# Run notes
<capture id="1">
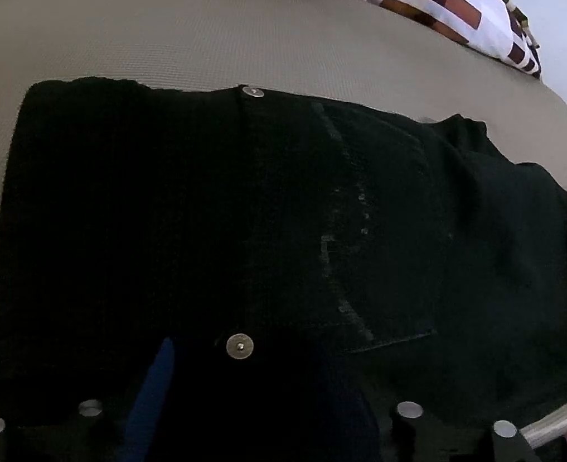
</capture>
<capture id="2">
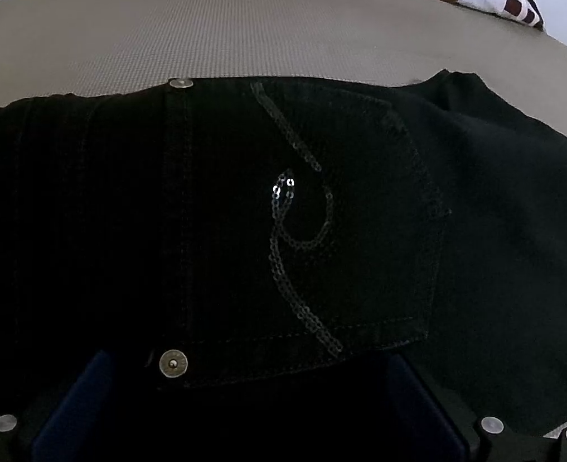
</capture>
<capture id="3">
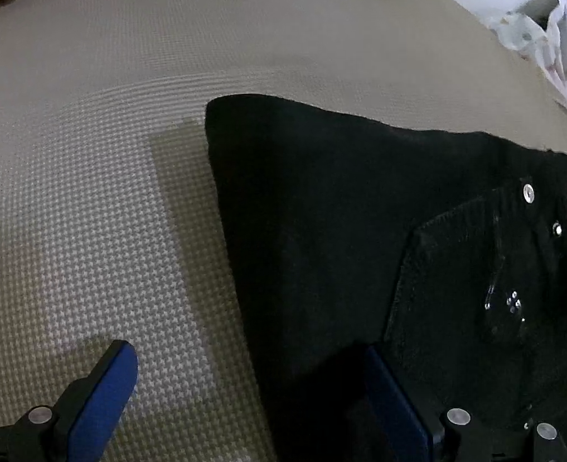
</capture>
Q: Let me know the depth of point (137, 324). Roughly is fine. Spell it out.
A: Twelve centimetres.
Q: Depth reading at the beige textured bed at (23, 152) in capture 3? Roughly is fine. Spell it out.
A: Thirteen centimetres.
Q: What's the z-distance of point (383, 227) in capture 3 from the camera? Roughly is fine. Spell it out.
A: Twelve centimetres.
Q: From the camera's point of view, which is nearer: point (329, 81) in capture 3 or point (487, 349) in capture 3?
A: Point (487, 349) in capture 3.
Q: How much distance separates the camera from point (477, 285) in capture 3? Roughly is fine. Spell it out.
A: Thirteen centimetres.
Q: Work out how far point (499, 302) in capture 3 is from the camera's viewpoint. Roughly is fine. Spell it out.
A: Thirteen centimetres.
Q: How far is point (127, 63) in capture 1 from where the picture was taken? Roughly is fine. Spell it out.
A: Twenty-one centimetres.
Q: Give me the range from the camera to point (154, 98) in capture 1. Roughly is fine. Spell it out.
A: Thirteen centimetres.
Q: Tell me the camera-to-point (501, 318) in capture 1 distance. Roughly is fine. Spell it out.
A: Seventeen centimetres.
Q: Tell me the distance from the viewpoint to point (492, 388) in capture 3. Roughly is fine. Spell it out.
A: Twelve centimetres.
